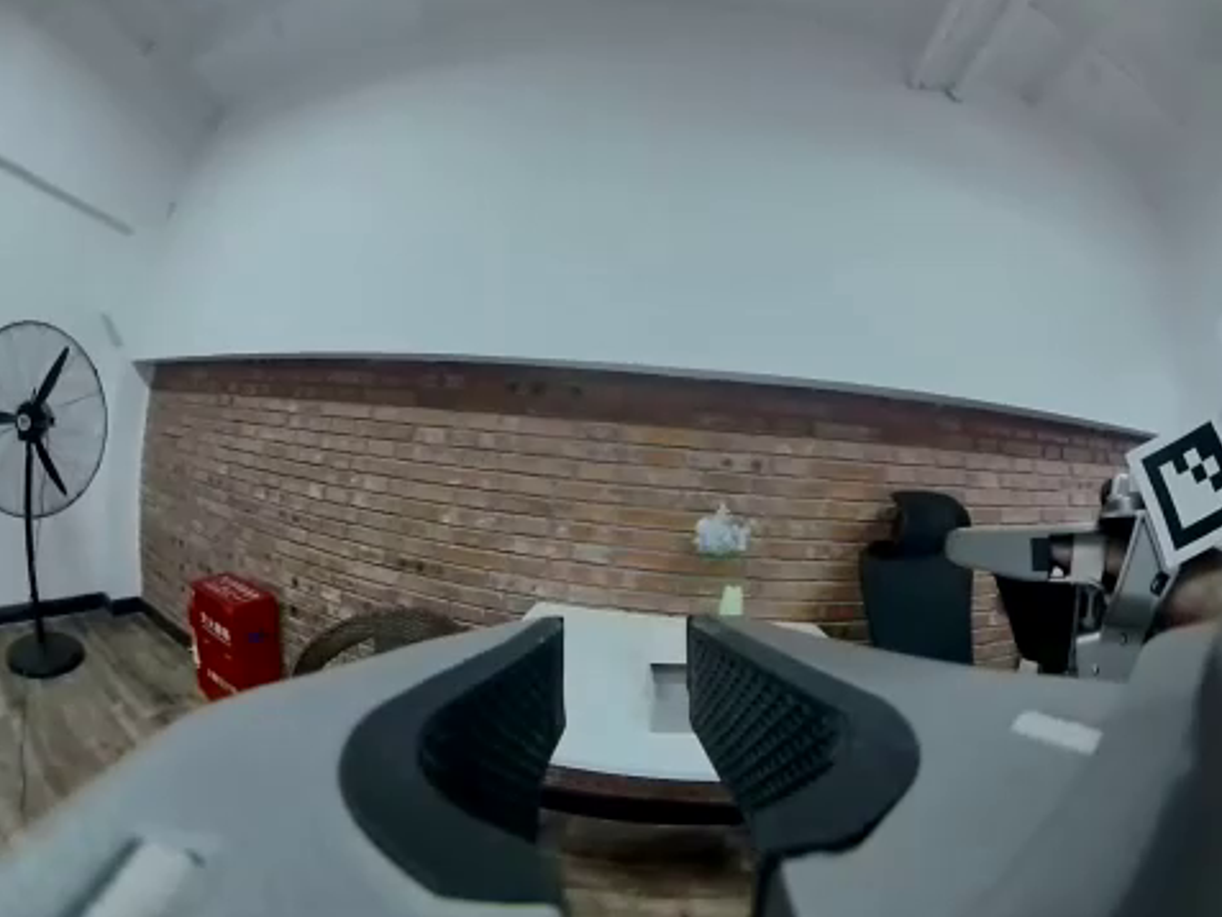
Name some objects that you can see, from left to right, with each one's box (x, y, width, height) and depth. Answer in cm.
brown wicker chair: [287, 607, 177, 72]; 96.1 cm
black office chair: [858, 492, 116, 171]; 85.9 cm

